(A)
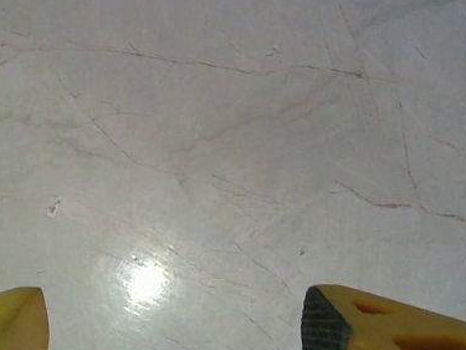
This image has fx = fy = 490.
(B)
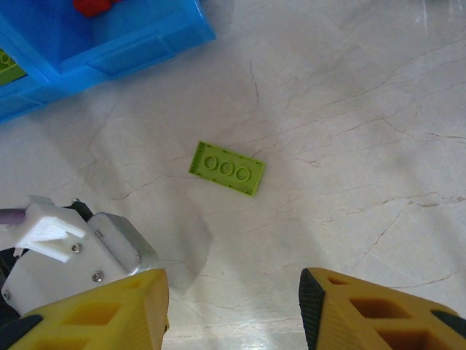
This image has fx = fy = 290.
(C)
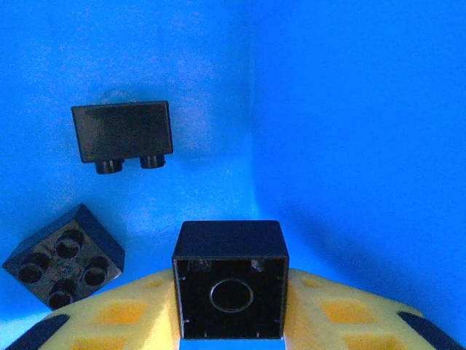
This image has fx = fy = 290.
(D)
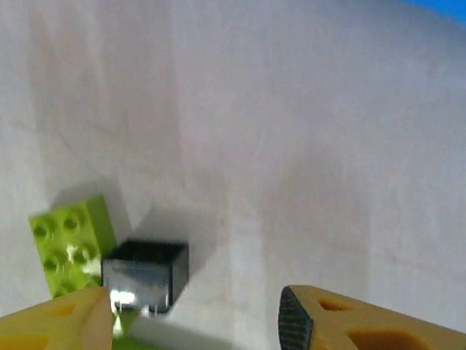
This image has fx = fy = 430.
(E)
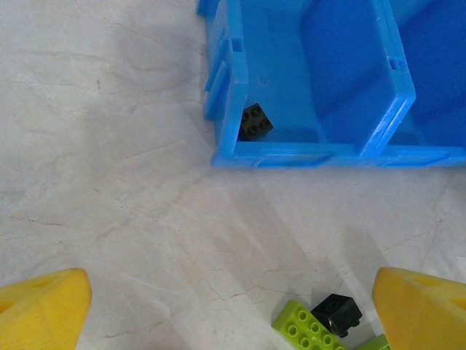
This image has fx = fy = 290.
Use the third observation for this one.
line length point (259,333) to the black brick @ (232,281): 1.9 cm
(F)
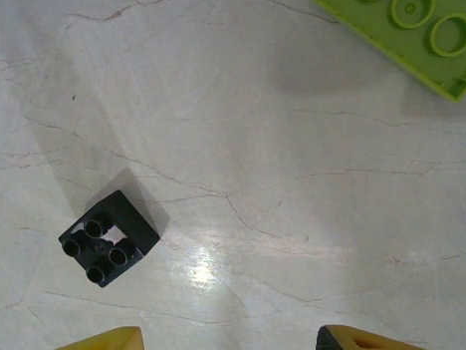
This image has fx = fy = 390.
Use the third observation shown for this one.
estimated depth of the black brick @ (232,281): 8.2 cm
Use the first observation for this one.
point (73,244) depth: 24.5 cm
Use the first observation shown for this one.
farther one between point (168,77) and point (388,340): Point (168,77)
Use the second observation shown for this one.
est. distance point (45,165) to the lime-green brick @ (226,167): 22.0 cm
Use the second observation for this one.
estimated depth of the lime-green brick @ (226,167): 25.8 cm
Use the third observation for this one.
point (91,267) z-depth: 11.4 cm
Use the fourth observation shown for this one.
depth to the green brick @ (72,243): 18.9 cm
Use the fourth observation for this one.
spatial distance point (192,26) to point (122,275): 11.4 cm
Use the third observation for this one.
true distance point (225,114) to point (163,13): 5.1 cm
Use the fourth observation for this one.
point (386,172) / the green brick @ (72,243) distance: 14.2 cm
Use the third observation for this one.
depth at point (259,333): 8.5 cm
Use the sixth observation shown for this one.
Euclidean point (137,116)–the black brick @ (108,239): 5.8 cm
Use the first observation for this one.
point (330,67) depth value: 20.2 cm
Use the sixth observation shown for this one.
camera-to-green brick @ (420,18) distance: 13.6 cm
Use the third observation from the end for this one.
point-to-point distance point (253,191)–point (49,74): 11.5 cm
